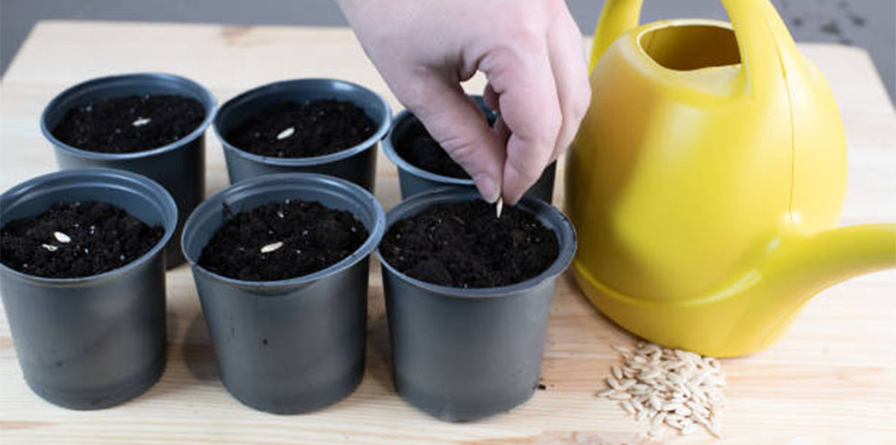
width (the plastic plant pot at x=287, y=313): 3 in
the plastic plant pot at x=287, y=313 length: 4 in
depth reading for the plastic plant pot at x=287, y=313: 25 in
